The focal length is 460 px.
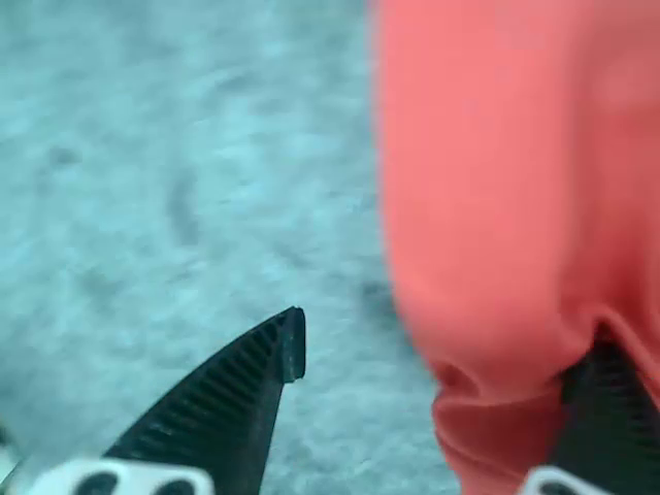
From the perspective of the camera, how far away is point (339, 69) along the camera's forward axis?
0.109 m

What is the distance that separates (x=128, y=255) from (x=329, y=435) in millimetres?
98

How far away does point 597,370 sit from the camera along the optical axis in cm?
9.9

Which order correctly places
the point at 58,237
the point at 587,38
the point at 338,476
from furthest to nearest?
the point at 338,476 > the point at 58,237 > the point at 587,38

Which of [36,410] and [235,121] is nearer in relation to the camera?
[235,121]

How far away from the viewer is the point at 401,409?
0.535 ft

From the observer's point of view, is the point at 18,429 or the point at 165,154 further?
the point at 18,429

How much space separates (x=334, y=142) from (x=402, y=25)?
32mm

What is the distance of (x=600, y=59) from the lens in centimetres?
9.2

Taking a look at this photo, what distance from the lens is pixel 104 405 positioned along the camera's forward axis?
0.627ft

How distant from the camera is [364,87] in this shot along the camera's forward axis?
10.9 centimetres

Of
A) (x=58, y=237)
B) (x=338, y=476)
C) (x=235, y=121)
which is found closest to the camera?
(x=235, y=121)

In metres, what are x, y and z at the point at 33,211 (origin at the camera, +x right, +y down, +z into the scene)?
(-0.097, -0.011, 0.147)

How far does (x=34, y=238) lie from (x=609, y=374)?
0.552 ft

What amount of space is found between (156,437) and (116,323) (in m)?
0.095

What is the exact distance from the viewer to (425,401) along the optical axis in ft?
0.522

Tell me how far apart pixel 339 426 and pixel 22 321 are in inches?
4.93

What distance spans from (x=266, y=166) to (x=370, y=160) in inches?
1.11

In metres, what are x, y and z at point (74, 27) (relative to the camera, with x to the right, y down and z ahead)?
(-0.066, -0.055, 0.115)

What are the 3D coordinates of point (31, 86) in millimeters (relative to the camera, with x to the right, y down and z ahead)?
(-83, -44, 126)

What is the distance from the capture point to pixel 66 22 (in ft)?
0.377

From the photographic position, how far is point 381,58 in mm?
104

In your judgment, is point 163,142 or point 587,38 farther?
point 163,142
